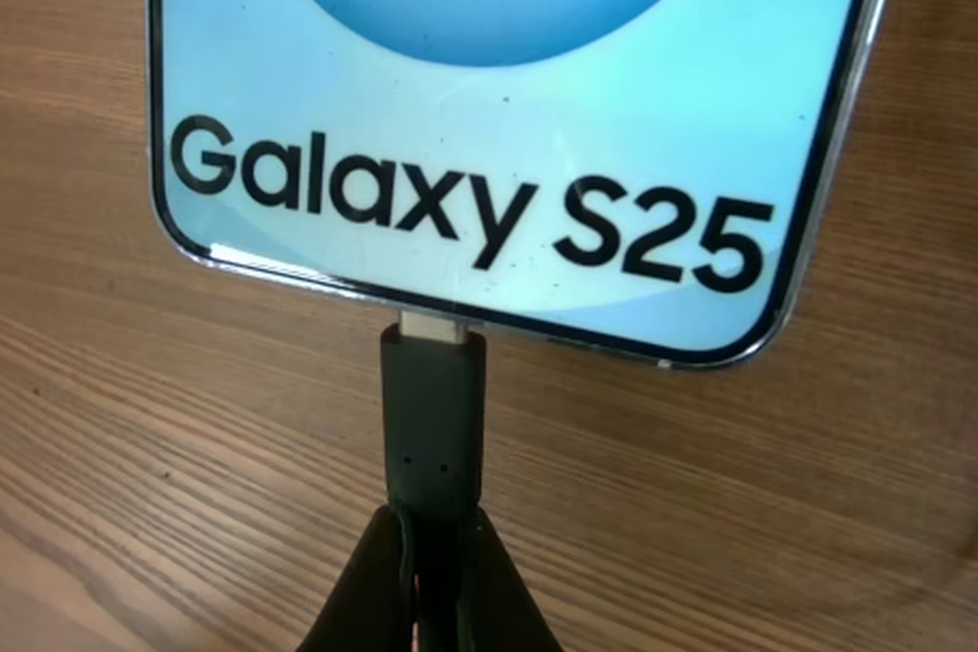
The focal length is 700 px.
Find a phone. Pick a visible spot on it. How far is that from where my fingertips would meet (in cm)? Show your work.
Where the fingertips would meet: at (432, 538), depth ≈ 9.5 cm
Phone: at (506, 93), depth ≈ 6.5 cm
Ahead = object depth − fingertip depth = 6.5 − 9.5 = -3.0 cm
Right of the fingertips ≈ 0.7 cm
Down from the fingertips ≈ -5.2 cm
Total distance = √(ahead² + right² + down²) = √((-3.0)² + 0.7² + (-5.2)²) = 6.0 cm
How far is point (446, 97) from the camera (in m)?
0.067
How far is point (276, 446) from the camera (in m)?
0.336
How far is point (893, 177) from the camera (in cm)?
24.3
